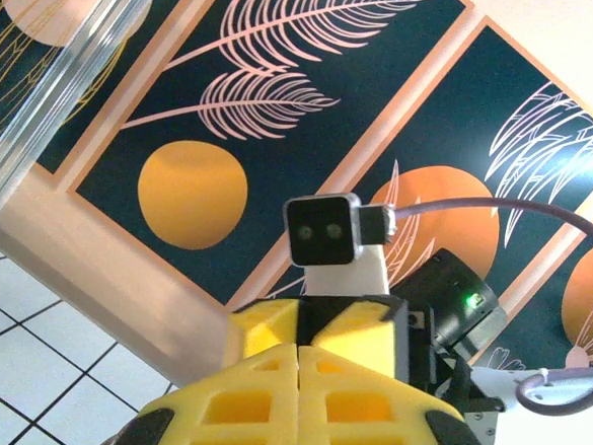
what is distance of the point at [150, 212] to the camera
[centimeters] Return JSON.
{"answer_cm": 65.0}
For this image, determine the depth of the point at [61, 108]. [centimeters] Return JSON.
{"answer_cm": 61.3}
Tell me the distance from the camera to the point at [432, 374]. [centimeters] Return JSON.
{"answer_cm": 20.8}
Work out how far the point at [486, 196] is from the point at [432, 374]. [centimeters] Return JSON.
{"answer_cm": 51.8}
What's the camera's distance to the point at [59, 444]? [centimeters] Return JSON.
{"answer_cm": 38.9}
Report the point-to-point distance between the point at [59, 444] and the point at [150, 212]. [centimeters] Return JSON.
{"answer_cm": 35.1}
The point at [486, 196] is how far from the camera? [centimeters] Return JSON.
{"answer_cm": 65.3}
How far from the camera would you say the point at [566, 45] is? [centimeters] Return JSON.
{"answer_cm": 62.3}
